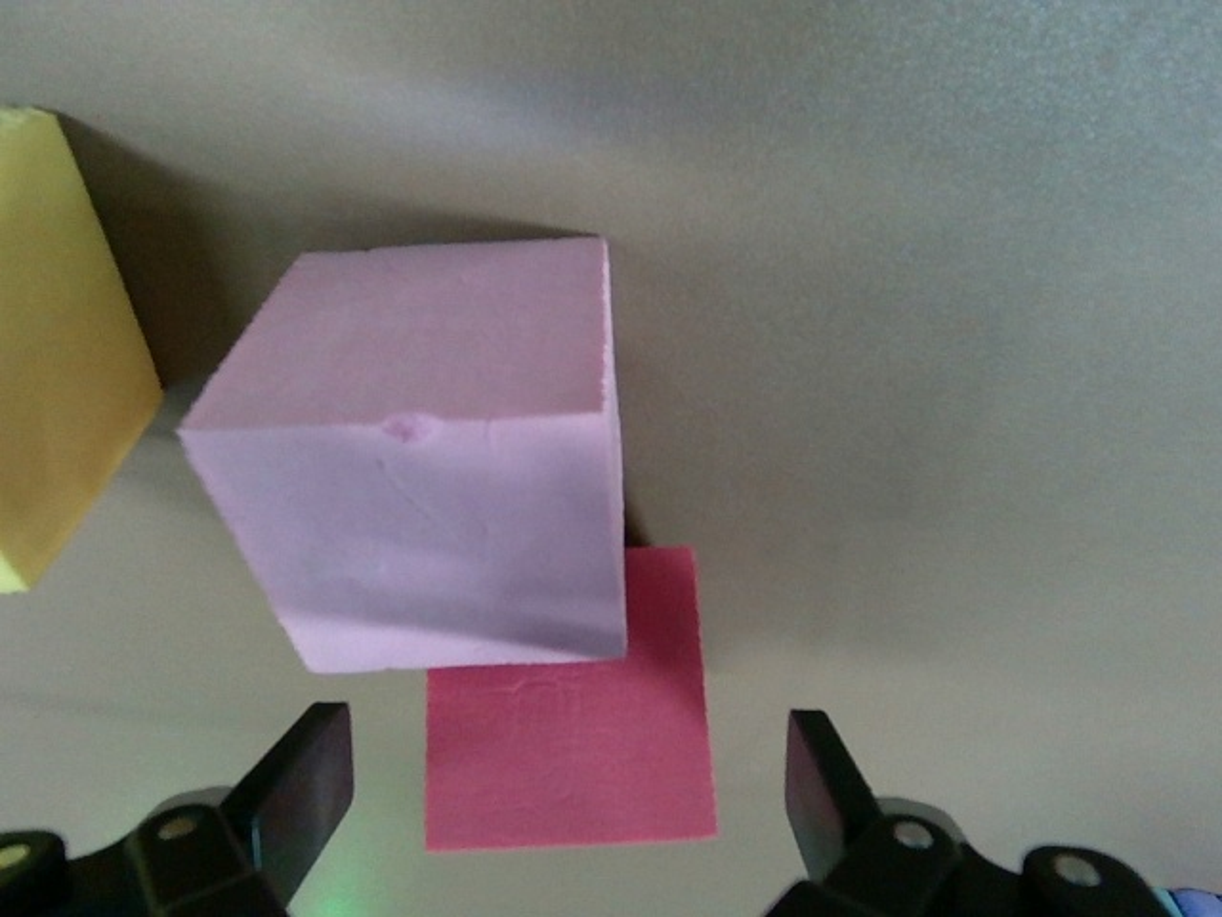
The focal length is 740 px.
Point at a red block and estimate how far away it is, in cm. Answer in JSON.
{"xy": [569, 696], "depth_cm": 15.8}
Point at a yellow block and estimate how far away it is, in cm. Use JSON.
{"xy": [60, 419], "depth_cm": 13.4}
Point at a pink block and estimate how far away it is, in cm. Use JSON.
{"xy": [421, 478], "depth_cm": 11.1}
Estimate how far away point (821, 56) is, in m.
0.130
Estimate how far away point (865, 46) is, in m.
0.129
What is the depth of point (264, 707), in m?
0.256
